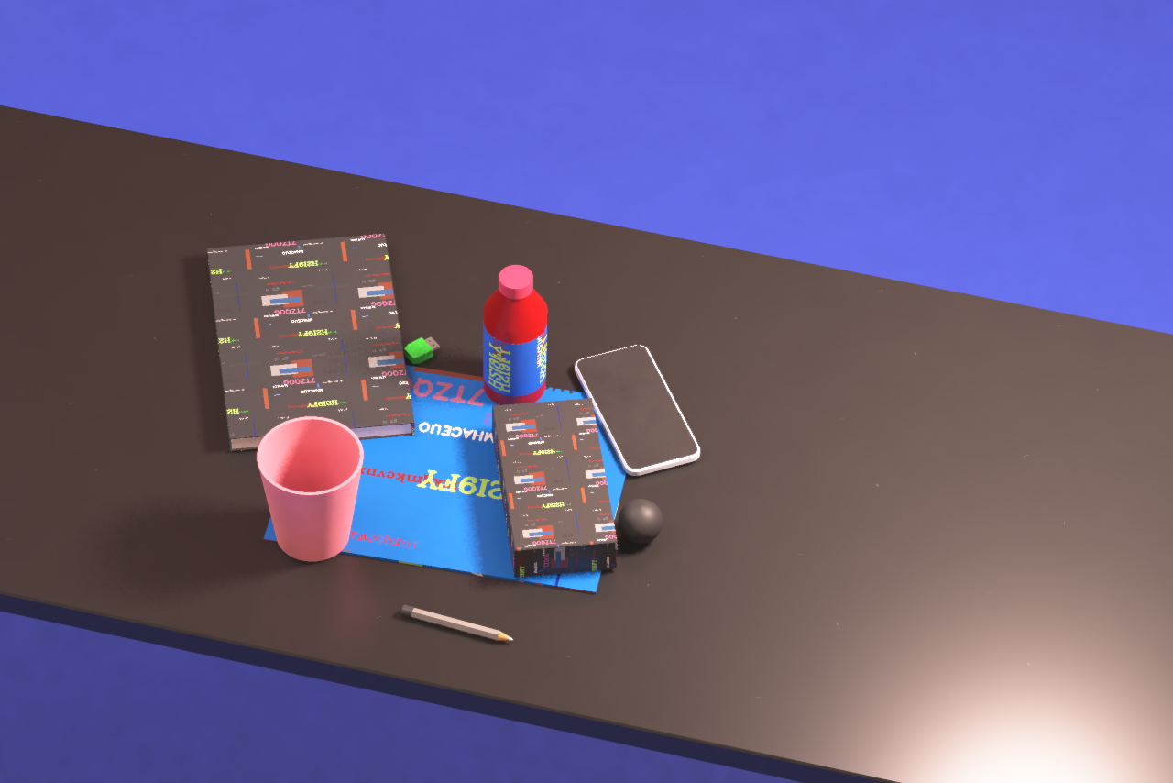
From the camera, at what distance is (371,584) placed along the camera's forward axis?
3995mm

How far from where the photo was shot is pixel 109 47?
5480mm

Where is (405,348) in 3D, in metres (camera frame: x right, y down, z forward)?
(-0.165, -0.039, 4.177)

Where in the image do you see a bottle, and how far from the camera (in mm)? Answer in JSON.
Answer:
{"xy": [515, 340], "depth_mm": 4076}

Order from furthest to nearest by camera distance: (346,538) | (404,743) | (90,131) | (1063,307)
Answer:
(1063,307), (404,743), (90,131), (346,538)

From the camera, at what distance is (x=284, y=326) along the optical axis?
13.712ft

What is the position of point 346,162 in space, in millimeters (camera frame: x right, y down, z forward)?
(-279, -266, 5352)

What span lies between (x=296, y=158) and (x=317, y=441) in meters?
1.40

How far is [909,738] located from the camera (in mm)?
3889

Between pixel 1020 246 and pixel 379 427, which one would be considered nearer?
pixel 379 427

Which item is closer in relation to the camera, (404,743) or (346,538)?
(346,538)

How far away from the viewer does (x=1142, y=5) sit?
557.0cm

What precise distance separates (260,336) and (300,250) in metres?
0.12

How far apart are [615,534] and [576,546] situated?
0.04 meters

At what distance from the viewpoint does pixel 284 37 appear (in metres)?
5.50

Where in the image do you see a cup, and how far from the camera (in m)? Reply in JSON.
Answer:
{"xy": [311, 485], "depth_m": 4.031}

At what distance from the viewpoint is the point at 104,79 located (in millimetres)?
5442

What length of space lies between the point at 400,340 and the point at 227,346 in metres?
0.16

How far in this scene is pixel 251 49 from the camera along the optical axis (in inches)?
215.88
